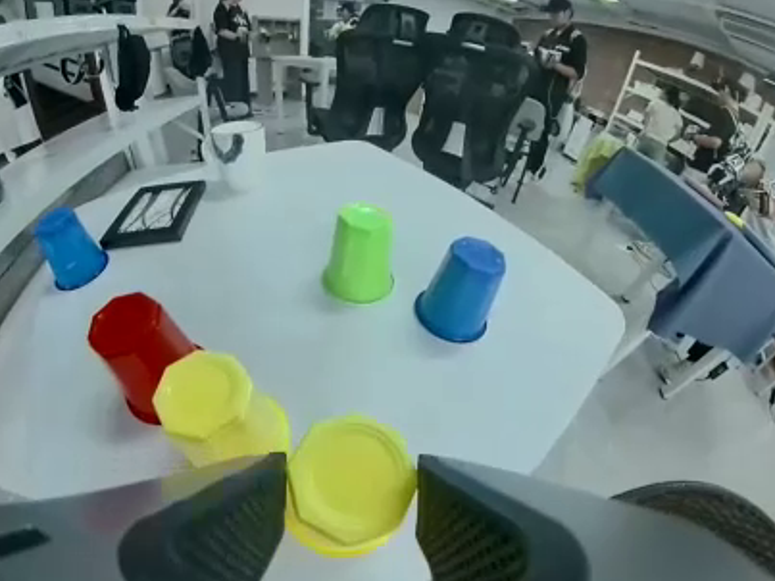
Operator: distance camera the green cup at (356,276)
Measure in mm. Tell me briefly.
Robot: The distance between the lens and the green cup at (356,276) is 260 mm.
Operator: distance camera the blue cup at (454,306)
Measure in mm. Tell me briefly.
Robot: The distance between the lens and the blue cup at (454,306) is 236 mm.
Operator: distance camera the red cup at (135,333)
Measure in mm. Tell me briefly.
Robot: The distance between the lens and the red cup at (135,333) is 145 mm.
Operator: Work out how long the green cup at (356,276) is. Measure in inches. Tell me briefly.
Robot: In real life, the green cup at (356,276) is about 3.5 in long.
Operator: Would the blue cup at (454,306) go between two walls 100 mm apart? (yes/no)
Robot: Yes.
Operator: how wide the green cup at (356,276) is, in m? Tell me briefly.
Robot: In reality, the green cup at (356,276) is 0.051 m wide.
